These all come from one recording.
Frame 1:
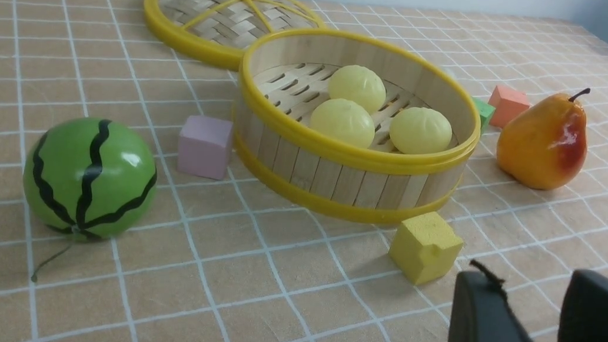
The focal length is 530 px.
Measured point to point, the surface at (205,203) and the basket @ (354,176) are 11.5 centimetres apart.
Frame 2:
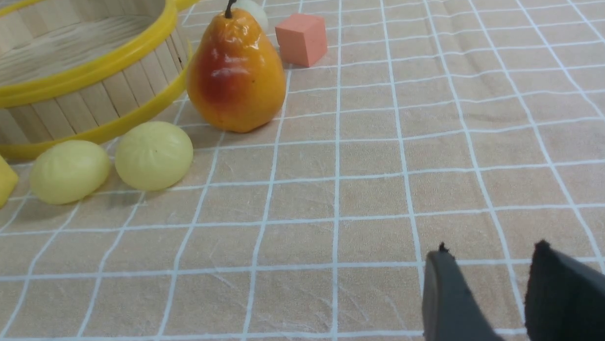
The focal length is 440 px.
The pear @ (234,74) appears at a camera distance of 32.6 centimetres.
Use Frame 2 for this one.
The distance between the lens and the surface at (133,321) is 25.7 centimetres.
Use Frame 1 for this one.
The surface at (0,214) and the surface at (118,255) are 8.2 centimetres apart.
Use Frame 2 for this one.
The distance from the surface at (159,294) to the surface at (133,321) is 2.0 centimetres.
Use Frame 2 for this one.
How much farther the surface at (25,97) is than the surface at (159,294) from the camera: 8.2 centimetres.
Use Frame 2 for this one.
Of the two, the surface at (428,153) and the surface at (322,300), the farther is the surface at (428,153).
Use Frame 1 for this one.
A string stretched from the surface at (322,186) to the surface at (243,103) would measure 9.6 centimetres.
